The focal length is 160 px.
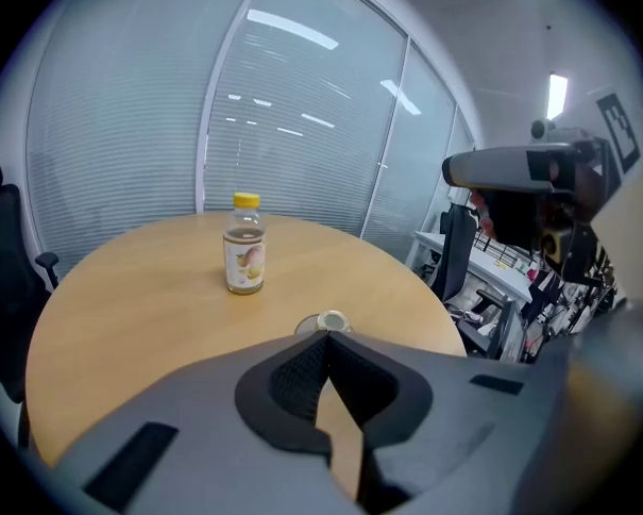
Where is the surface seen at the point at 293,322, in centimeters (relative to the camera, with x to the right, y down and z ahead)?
(-4.4, 10.4, 24.5)

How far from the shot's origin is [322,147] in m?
0.783

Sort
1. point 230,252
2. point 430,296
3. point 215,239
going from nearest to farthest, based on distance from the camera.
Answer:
point 230,252 < point 430,296 < point 215,239

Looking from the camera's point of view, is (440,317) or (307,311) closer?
(307,311)

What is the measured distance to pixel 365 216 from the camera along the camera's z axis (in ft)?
3.944

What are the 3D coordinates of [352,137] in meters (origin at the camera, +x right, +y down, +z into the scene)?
(0.182, -0.729, 0.828)

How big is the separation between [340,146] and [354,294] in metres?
0.882

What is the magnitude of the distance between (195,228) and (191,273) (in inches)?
11.44

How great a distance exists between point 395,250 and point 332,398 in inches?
69.40

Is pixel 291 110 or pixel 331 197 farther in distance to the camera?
pixel 331 197

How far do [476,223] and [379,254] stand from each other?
29.35 inches

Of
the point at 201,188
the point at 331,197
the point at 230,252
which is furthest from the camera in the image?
the point at 331,197

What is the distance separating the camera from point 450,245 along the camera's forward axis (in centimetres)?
53.5

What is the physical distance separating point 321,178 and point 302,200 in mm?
174

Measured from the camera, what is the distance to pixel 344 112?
722 mm

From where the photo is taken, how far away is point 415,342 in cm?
24.3

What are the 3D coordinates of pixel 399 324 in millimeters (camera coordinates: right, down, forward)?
(150, 130, 281)

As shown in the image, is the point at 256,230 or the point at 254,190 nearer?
the point at 256,230

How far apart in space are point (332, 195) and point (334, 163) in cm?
19.5

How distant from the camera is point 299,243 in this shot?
53.3 centimetres

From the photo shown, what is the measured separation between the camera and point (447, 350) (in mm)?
227

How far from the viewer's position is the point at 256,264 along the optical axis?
0.258m

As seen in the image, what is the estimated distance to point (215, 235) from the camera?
456 mm
